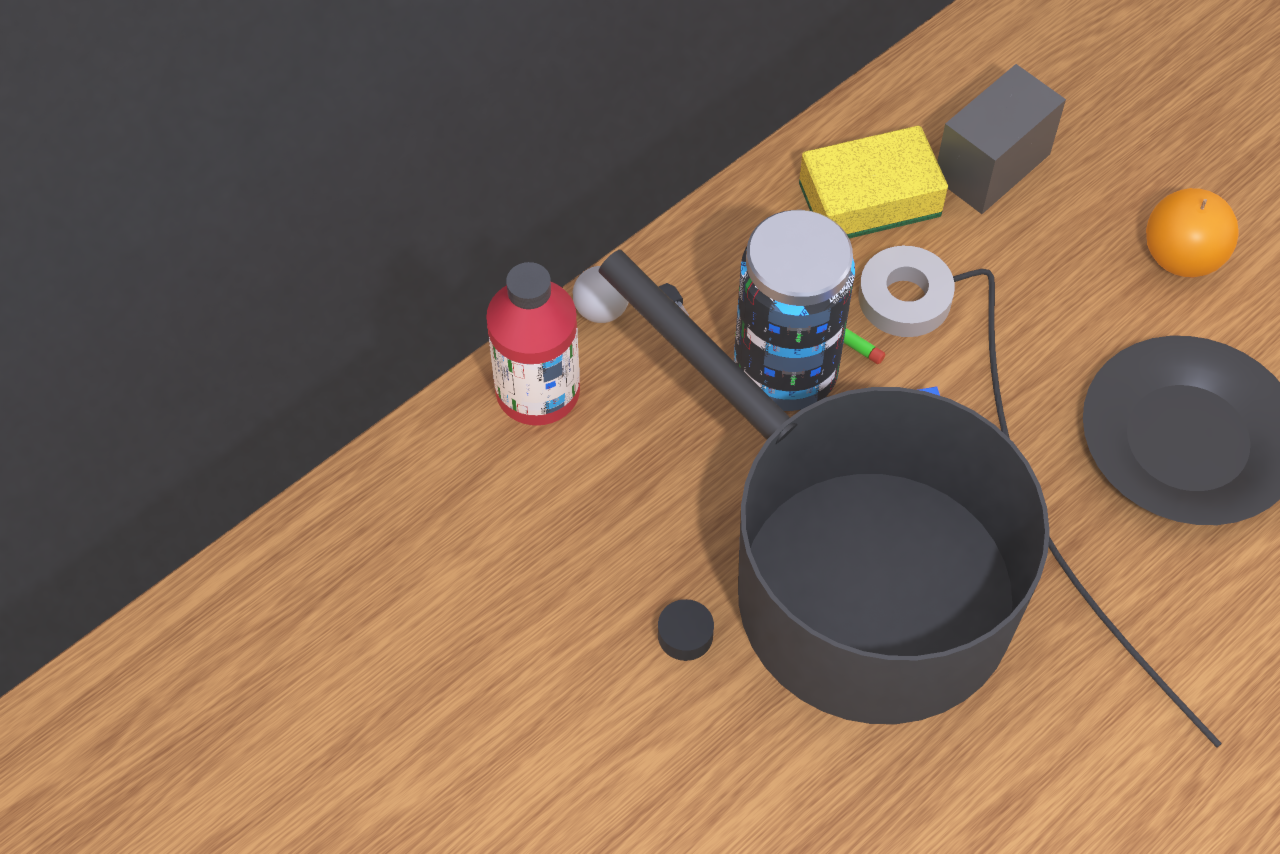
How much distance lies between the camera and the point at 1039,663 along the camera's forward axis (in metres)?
1.360

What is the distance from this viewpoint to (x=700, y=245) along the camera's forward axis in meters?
1.536

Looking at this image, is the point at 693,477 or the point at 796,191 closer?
the point at 693,477

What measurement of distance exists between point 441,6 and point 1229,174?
65.7 cm

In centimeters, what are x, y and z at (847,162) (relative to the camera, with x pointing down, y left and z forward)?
(-20.4, -16.0, 152.7)

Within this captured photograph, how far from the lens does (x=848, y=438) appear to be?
54.50 inches

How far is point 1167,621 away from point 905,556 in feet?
0.608

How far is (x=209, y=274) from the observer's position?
1688mm

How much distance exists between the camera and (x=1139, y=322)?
1.500 metres

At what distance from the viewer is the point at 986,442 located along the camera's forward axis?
133.8cm

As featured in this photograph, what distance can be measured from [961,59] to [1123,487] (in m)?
0.416

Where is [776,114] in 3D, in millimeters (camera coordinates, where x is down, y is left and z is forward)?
(-352, -154, 2233)

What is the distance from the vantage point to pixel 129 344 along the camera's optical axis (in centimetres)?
167.6

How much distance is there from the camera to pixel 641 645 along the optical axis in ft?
4.486

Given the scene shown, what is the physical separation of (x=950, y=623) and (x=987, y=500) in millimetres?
90

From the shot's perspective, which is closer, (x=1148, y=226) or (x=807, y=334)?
(x=807, y=334)

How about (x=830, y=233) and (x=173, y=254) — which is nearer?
(x=830, y=233)
